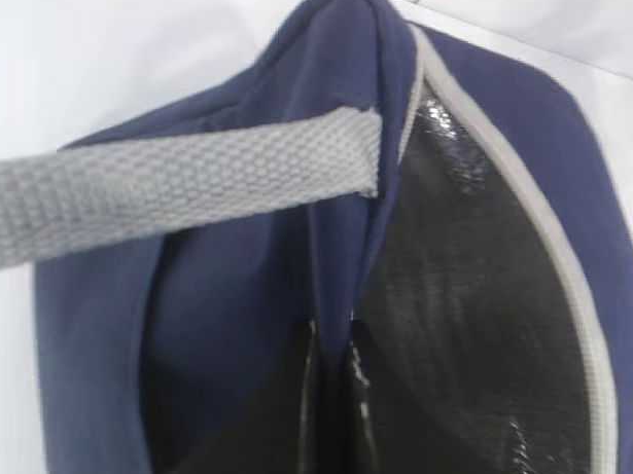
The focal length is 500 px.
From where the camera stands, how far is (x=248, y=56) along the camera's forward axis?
37.3 centimetres

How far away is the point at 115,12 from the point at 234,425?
322 millimetres

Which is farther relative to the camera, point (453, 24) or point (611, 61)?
point (611, 61)

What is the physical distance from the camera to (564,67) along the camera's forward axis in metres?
0.609

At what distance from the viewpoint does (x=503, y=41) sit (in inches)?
21.83

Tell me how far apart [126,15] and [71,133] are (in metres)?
0.092

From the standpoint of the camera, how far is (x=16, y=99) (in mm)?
280

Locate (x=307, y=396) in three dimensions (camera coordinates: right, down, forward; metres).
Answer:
(-0.002, 0.026, 0.084)

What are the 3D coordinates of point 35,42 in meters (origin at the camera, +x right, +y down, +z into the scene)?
(-0.161, -0.112, 0.292)

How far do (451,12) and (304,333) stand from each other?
48.6 centimetres

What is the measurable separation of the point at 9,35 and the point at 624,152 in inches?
25.86

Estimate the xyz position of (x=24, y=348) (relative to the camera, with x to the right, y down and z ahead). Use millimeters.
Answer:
(-146, 55, 258)

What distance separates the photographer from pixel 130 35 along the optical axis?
32.5 cm

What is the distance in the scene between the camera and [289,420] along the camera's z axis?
7.7 cm

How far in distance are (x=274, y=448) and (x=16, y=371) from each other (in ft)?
0.775

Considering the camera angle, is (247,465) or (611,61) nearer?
(247,465)

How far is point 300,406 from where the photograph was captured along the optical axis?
0.081m

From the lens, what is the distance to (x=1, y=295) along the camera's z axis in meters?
0.258

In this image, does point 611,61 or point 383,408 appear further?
point 611,61

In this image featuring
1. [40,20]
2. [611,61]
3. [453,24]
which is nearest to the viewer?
[40,20]

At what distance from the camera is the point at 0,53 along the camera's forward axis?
0.280 metres

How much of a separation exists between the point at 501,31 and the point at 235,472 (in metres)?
0.583

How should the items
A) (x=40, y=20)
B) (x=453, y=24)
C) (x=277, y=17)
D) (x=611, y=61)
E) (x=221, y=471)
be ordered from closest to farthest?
(x=221, y=471) → (x=40, y=20) → (x=277, y=17) → (x=453, y=24) → (x=611, y=61)
